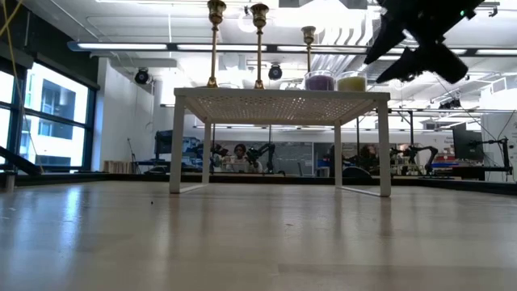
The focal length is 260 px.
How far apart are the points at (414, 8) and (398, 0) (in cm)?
2.6
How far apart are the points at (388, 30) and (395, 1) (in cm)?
8.1
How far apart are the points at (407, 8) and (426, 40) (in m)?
0.076
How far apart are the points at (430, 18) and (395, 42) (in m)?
0.109
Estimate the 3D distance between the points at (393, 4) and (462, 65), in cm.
11.8
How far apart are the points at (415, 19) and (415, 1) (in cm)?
2.1
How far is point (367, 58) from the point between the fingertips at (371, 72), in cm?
2.5
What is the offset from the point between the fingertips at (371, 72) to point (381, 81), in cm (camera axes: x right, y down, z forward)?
0.9, 2.0, -1.9
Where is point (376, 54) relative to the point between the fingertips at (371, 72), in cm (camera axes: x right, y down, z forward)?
1.0, -3.0, 0.0
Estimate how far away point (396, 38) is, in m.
0.434
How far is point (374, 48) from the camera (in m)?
0.440
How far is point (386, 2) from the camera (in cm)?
35.7
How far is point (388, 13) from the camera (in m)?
0.416
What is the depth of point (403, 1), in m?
0.331
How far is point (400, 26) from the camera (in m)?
0.421
